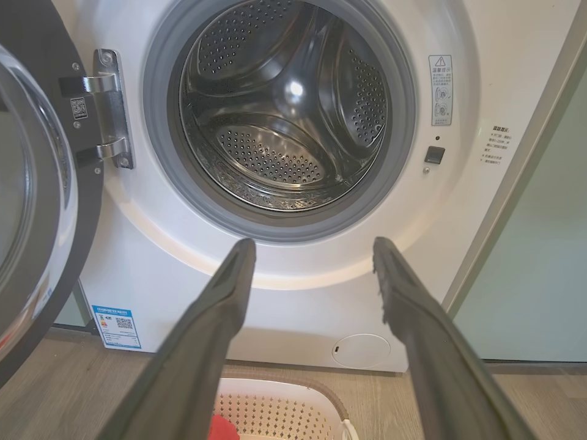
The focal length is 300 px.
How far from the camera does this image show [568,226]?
40.8cm

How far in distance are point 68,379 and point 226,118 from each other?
1.888 ft

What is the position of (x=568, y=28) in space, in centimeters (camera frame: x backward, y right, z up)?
(-27.3, 29.0, 20.3)

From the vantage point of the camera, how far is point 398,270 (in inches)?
3.32

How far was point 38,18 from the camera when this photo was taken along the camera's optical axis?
0.843 feet

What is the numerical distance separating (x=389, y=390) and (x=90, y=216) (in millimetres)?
611

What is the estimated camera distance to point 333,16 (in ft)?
0.985

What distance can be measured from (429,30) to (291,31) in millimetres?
147

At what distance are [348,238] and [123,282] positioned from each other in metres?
0.368

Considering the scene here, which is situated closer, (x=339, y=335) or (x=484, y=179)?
(x=484, y=179)

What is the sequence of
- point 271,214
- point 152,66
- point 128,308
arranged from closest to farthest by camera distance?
point 152,66 → point 271,214 → point 128,308

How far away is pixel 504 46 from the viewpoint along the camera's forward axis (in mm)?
289

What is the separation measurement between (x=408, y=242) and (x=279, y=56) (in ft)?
0.999

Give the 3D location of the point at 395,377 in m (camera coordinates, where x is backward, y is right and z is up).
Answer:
(-0.635, 0.218, -0.340)

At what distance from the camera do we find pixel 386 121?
1.163 feet

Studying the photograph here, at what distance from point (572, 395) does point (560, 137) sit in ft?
2.160

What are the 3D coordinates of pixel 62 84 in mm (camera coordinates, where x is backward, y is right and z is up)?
(-303, -225, 132)

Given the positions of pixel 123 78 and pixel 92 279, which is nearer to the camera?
pixel 123 78

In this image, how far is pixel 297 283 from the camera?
0.501 meters

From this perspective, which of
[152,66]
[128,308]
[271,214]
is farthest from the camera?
[128,308]

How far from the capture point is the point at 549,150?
0.349m

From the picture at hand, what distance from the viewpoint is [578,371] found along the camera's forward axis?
674mm

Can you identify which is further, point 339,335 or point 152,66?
point 339,335
